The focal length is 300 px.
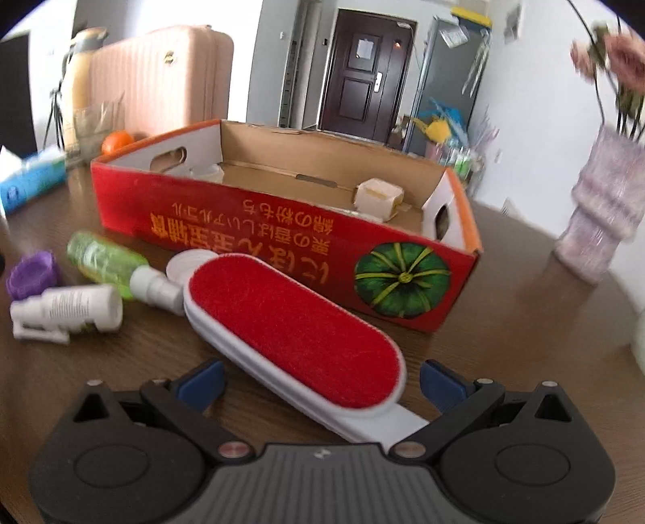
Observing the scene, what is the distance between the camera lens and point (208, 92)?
16.09 inches

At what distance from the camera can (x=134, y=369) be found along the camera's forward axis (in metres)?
0.144

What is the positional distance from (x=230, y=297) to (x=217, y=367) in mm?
45

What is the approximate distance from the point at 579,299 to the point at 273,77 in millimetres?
3298

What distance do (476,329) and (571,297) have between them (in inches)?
8.34

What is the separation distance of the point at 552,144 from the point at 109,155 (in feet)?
4.314

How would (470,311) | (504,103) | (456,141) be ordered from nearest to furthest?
(470,311) < (504,103) < (456,141)

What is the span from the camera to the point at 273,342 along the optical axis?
137 mm

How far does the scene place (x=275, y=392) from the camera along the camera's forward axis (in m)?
0.139

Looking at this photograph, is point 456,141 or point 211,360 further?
point 456,141

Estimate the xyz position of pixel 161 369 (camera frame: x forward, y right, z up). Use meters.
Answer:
(0.149, -0.092, -0.044)

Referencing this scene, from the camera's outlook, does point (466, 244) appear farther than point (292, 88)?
No

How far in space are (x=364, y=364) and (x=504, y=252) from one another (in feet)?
1.009

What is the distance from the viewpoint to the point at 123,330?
16.2 centimetres

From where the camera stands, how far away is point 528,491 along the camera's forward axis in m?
0.036

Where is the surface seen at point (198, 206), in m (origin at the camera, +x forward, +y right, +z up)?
(0.190, -0.086, 0.059)

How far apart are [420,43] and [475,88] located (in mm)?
1886

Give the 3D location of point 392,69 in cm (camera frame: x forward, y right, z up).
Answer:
(339.8, 100.2, 321.8)

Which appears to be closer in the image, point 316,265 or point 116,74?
point 316,265

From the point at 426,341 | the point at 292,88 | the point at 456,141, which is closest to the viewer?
the point at 426,341

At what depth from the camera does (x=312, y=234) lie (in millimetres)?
179

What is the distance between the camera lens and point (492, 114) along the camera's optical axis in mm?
1588

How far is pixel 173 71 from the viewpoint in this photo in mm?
342
